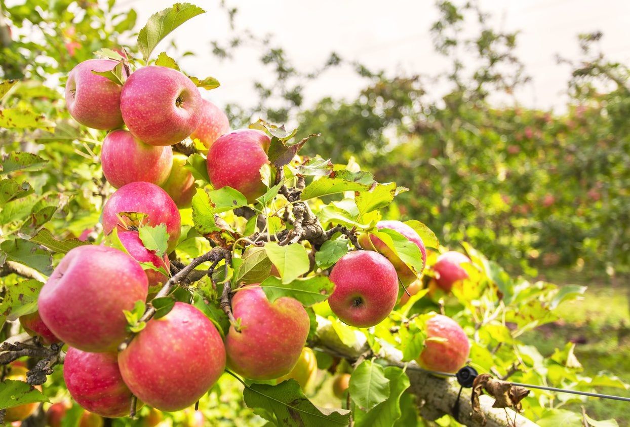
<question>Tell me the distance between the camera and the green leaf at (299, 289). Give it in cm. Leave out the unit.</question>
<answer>44.4</answer>
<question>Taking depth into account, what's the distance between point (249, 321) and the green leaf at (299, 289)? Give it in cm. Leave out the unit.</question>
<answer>5.2</answer>
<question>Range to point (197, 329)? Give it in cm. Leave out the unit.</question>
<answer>42.2</answer>
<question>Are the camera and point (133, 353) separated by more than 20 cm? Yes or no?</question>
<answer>yes</answer>
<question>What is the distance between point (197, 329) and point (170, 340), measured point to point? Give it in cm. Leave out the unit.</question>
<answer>2.3</answer>
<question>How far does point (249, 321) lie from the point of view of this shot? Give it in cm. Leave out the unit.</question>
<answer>45.1</answer>
